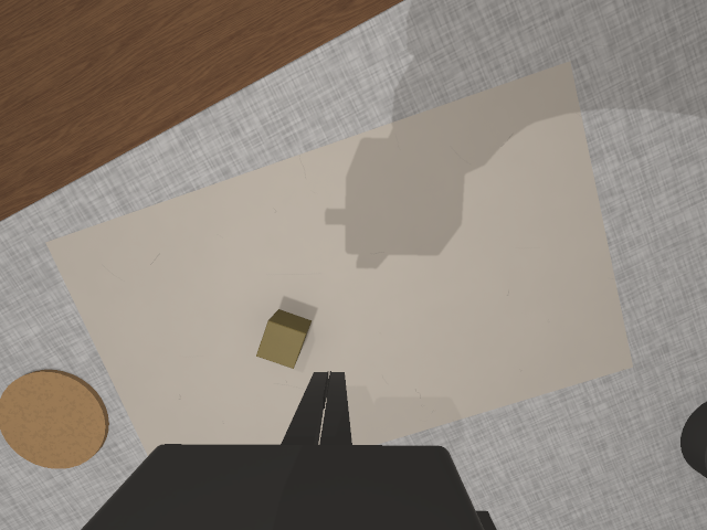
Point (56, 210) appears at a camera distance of 231 millimeters.
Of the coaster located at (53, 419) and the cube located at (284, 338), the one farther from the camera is the coaster.
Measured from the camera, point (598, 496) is 270 millimeters away.
